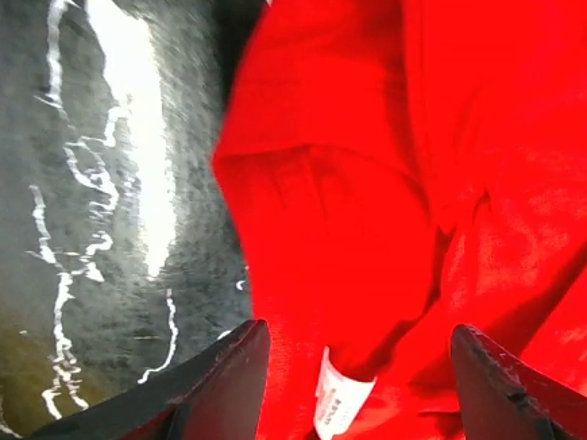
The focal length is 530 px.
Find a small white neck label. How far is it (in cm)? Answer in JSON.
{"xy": [342, 394], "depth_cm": 17.7}
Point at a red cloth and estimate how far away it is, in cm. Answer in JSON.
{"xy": [528, 141], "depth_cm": 14.8}
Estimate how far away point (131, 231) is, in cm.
15.9
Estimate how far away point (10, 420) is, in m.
0.190
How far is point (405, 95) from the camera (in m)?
0.143
